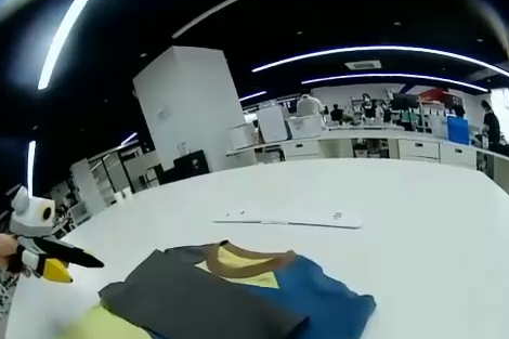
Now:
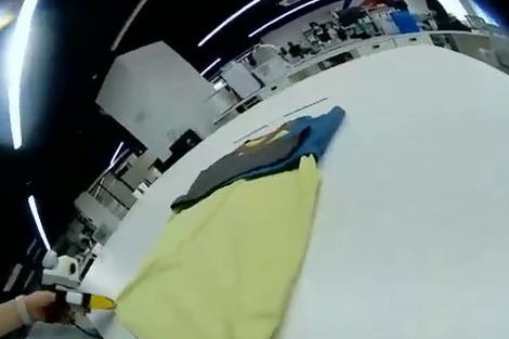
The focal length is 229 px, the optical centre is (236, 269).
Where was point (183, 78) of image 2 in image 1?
[220, 97]
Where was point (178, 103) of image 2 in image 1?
[203, 119]
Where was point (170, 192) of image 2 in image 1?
[128, 236]
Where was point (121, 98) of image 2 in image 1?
[156, 87]
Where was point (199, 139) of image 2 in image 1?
[206, 166]
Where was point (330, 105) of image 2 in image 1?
[354, 254]
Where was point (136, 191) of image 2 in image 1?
[122, 191]
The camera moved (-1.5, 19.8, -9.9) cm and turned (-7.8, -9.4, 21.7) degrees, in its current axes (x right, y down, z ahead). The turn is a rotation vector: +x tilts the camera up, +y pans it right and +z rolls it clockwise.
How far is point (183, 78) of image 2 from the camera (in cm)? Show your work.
In image 1: (220, 97)
Lens distortion: too large to triangulate
Estimated depth: about 240.1 cm
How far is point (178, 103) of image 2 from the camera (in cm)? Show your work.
In image 1: (203, 119)
Lens distortion: too large to triangulate
Estimated depth: about 241.1 cm
